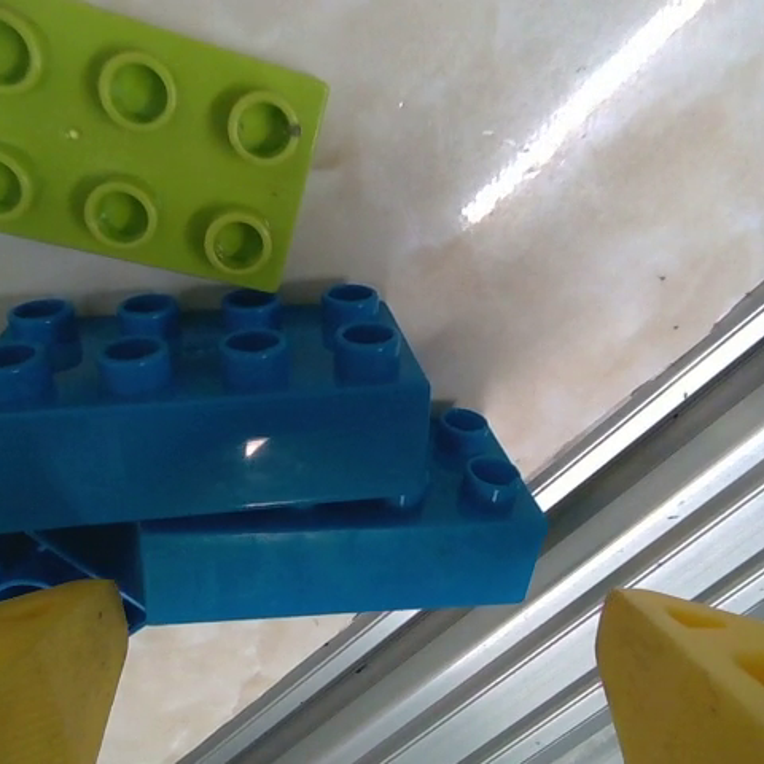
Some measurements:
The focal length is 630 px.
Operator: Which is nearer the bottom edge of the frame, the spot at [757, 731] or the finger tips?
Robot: The spot at [757, 731].
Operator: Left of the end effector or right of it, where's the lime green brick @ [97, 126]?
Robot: Left.
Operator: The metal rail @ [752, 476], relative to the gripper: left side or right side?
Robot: Right.
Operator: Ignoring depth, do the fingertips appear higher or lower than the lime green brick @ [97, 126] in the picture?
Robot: Lower.
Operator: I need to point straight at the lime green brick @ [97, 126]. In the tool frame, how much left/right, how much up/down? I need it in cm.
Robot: 3.5 centimeters to the left and 6.7 centimeters up.
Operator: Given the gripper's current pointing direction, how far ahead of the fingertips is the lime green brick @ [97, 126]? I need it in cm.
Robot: 1.9 centimeters.
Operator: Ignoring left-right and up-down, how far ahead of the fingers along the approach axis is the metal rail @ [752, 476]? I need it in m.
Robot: 0.060 meters.
